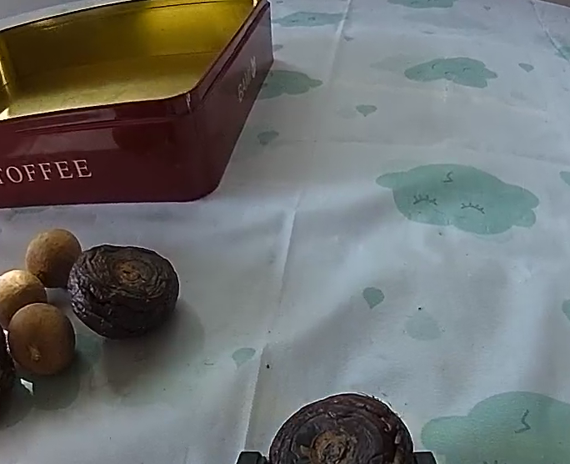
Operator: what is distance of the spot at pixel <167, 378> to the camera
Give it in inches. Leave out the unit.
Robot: 6.3
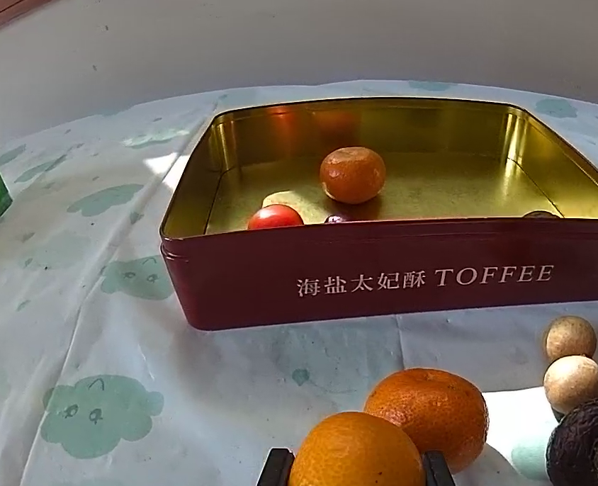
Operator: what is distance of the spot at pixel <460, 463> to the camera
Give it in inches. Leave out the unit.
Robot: 4.6
